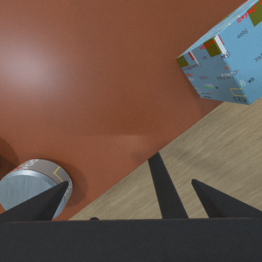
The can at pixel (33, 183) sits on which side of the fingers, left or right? left
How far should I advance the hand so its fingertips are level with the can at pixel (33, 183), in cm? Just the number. 4.3
